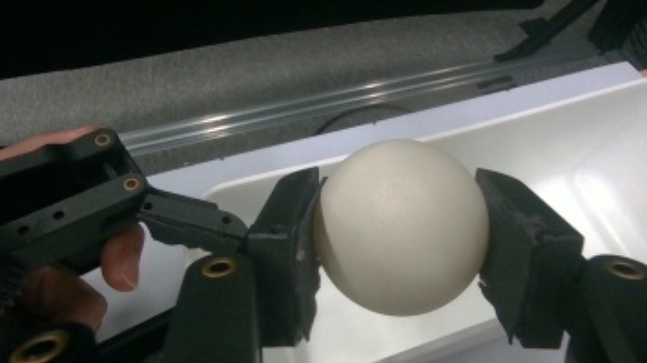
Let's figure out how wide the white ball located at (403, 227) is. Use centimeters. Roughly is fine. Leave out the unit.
4
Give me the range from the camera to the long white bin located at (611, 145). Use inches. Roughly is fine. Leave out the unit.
10
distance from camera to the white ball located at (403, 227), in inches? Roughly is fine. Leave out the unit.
3
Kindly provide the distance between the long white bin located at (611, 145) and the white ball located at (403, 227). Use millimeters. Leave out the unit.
249
